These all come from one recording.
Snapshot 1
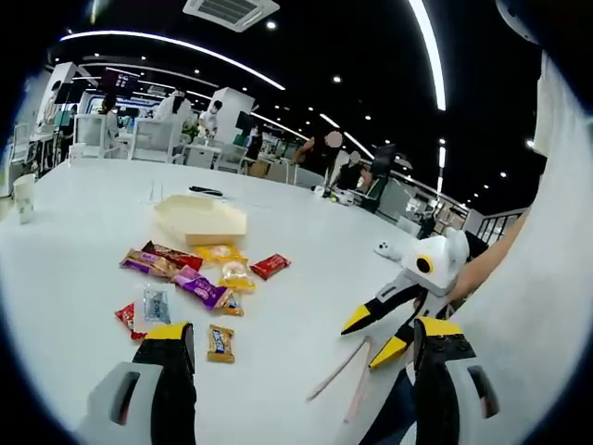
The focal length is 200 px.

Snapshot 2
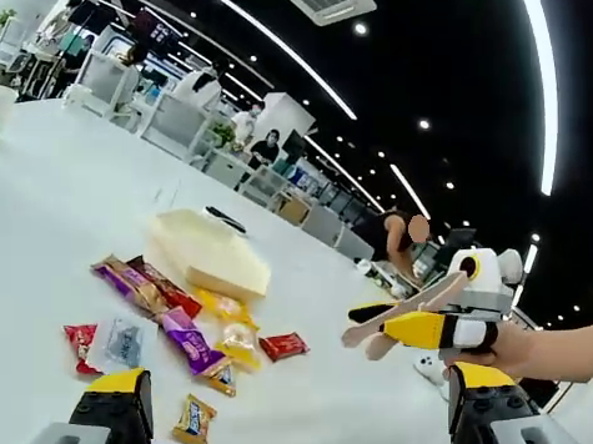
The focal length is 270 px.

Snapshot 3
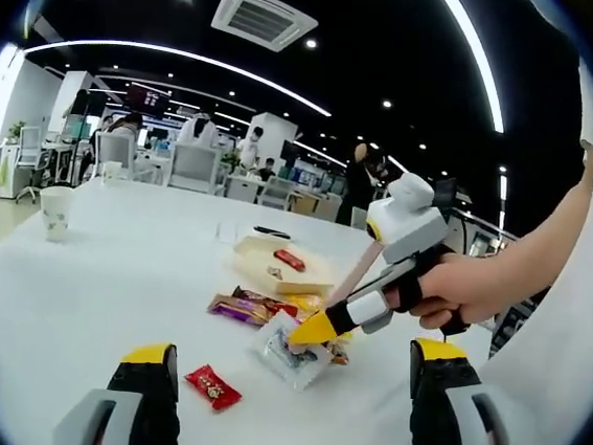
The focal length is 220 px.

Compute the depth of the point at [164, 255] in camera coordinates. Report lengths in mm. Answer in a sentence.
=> The camera sees the point at [164, 255] at a depth of 335 mm.
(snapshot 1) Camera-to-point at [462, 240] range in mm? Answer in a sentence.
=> The point at [462, 240] lies at roughly 182 mm from the camera.
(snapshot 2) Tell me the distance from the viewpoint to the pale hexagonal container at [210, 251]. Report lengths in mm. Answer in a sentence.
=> In camera coordinates, the pale hexagonal container at [210, 251] has a depth of 432 mm.
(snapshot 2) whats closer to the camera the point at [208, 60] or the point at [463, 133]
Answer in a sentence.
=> In the comparison between the point at [208, 60] and the point at [463, 133], the closer to the camera is the point at [463, 133].
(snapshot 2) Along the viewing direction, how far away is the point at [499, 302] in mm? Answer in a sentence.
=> In camera coordinates, the point at [499, 302] has a depth of 189 mm.
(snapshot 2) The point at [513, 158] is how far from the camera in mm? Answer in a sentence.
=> The estimated depth of the point at [513, 158] from the camera is 2428 mm.
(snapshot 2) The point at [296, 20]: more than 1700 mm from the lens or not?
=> Yes
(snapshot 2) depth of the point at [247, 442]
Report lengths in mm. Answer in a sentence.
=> The distance between the lens and the point at [247, 442] is 154 mm.
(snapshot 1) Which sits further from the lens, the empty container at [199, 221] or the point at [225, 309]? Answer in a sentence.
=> In terms of distance to the camera, between the point at [225, 309] and the empty container at [199, 221] the larger belongs to the empty container at [199, 221].
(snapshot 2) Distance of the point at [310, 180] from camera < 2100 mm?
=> No
